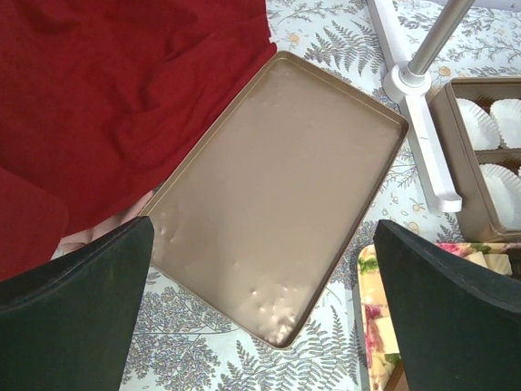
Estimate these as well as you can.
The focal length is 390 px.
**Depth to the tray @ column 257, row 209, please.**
43.8 centimetres

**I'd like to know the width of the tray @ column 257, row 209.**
20.5 centimetres

